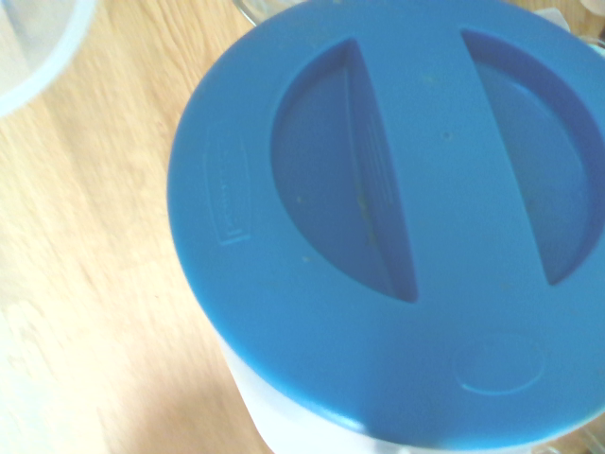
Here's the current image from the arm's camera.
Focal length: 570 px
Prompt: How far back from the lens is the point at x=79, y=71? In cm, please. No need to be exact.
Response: It's roughly 34 centimetres from the lens.

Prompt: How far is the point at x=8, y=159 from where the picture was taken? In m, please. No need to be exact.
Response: Maybe 0.35 metres.

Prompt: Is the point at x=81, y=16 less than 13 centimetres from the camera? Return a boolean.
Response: false

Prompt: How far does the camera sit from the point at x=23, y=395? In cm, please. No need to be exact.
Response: Estimated at 41 centimetres.

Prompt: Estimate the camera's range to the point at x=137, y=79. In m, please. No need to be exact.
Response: 0.35 metres, roughly.

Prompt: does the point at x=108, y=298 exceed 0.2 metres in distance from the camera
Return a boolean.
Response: true

